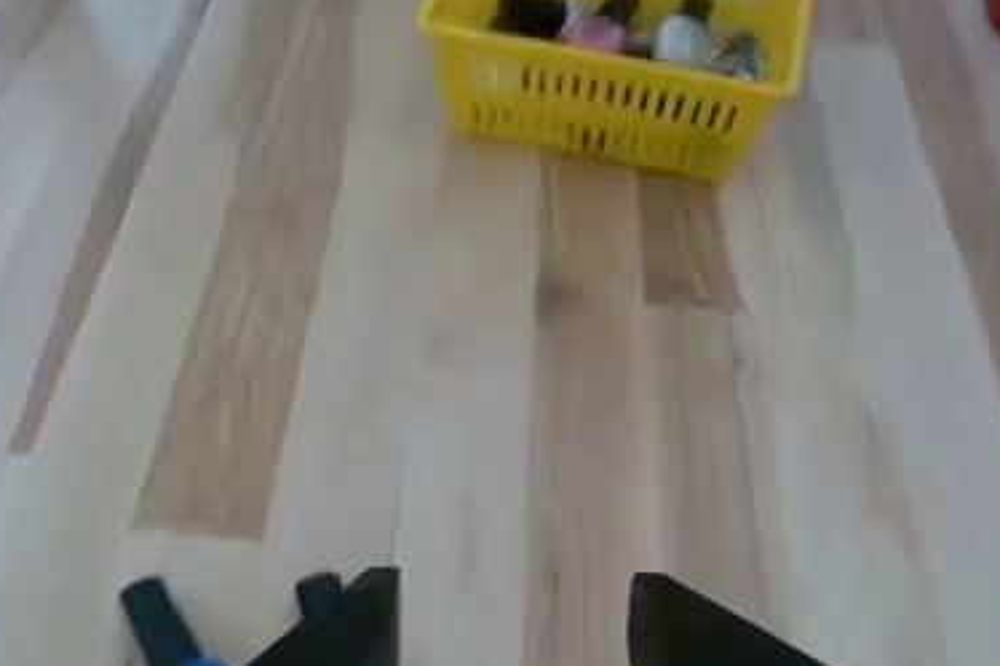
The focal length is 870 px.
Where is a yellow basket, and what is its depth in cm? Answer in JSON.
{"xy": [637, 111], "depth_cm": 35.8}
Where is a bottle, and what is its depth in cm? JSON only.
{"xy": [685, 38], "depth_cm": 38.5}
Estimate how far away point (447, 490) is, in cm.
30.5
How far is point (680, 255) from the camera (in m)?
0.364
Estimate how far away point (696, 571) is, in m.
0.288
